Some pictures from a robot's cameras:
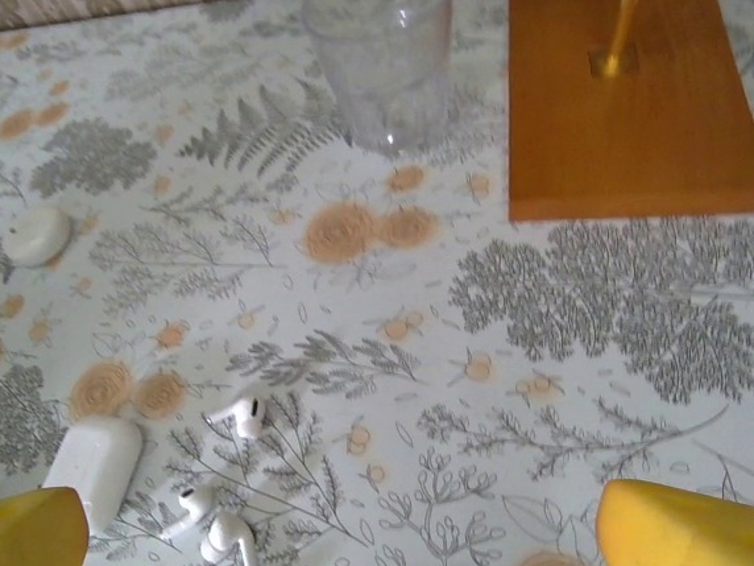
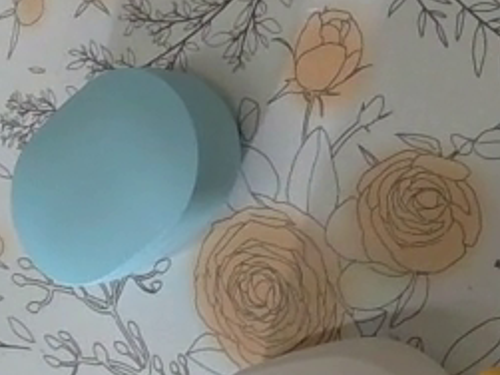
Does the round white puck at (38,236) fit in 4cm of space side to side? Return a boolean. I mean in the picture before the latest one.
false
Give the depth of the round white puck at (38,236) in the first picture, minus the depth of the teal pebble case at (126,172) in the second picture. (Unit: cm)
19.0cm
